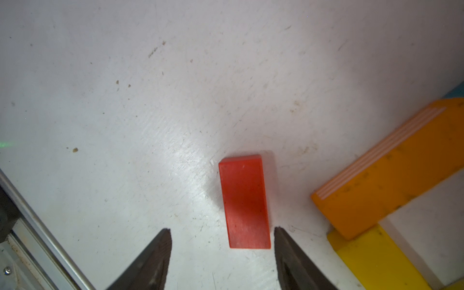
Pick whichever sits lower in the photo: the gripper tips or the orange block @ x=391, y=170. The gripper tips
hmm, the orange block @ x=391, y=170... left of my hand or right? Right
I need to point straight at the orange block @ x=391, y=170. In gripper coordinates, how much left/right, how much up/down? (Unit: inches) Right by 3.7 inches / up by 1.4 inches
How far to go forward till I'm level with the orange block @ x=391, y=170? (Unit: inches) 0.6 inches
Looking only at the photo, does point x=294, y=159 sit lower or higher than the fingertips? Higher
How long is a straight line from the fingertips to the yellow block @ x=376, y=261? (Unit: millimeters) 92 millimeters
